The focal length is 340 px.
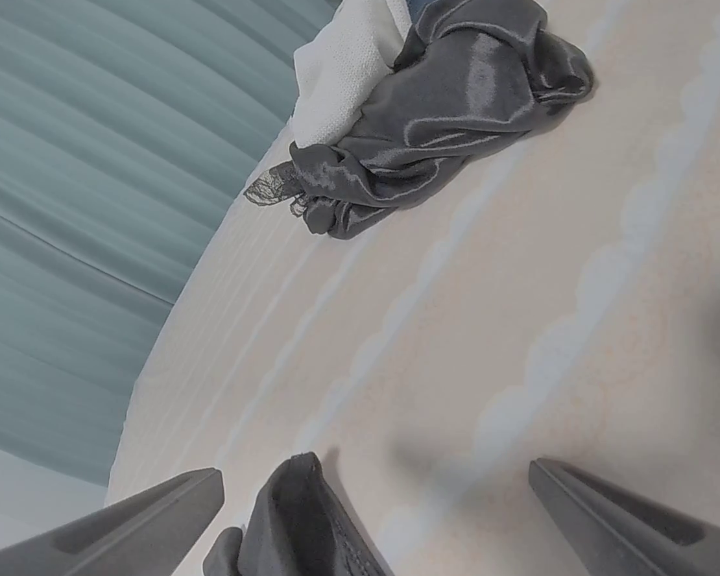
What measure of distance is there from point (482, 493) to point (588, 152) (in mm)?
135

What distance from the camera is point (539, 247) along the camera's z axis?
0.117m

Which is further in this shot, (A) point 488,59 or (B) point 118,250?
(B) point 118,250

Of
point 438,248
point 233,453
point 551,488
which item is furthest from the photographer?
point 233,453

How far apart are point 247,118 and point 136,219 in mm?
634

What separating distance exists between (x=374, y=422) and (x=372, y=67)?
0.763ft

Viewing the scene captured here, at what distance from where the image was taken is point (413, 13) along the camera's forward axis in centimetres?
22.7

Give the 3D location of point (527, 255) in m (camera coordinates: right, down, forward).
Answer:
(0.064, -0.013, 0.120)

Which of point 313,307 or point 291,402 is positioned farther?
point 313,307

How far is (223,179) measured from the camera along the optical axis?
1343 mm

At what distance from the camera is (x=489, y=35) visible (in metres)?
0.144

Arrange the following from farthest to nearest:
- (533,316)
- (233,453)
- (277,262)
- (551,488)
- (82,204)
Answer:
1. (82,204)
2. (277,262)
3. (233,453)
4. (533,316)
5. (551,488)

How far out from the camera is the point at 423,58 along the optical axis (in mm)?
175

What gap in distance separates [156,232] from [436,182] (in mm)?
1485

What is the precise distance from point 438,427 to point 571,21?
24.8 centimetres

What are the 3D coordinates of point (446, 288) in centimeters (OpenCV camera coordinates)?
(3.8, 0.0, 14.6)

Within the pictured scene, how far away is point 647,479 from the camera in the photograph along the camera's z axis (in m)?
0.059

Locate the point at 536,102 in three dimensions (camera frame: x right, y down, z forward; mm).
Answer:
(78, -84, 129)

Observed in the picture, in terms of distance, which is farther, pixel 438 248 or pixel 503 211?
pixel 438 248

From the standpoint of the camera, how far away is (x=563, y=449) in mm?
80

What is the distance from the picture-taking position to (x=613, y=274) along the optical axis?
3.56 inches

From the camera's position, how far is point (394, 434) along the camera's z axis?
0.130m

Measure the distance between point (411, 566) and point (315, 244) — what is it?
24.4 cm
